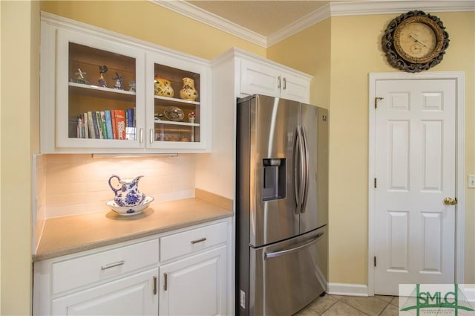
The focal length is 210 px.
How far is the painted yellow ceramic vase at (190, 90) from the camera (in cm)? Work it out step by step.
Endpoints: (188, 77), (188, 100)
Physical span ≈ 19.6 cm
Span in the image = 100 - 77 = 23 px
Distance = focal length · physical span / span in the image = 210 · 19.6 / 23 = 179.0 cm
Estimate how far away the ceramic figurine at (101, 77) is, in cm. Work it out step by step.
Endpoints: (103, 65), (102, 86)
Physical span ≈ 14.6 cm
Span in the image = √((103 - 102)² + (86 - 65)²) = 21 px
Distance = focal length · physical span / span in the image = 210 · 14.6 / 21 = 146.0 cm
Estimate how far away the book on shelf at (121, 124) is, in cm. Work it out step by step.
Endpoints: (119, 110), (121, 139)
Physical span ≈ 20.9 cm
Span in the image = √((121 - 119)² + (139 - 110)²) = 29 px
Distance = focal length · physical span / span in the image = 210 · 20.9 / 29 = 151.3 cm
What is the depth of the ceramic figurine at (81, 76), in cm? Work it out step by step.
Endpoints: (80, 68), (80, 83)
Physical span ≈ 9.4 cm
Span in the image = 83 - 68 = 15 px
Distance = focal length · physical span / span in the image = 210 · 9.4 / 15 = 131.6 cm
